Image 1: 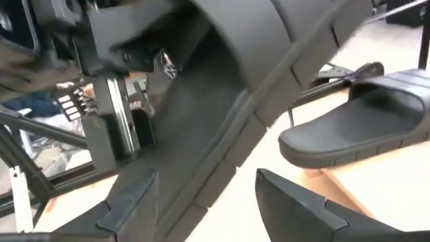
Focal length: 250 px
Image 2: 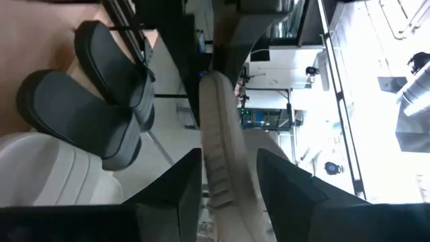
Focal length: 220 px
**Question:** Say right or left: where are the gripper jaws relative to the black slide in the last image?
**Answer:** right

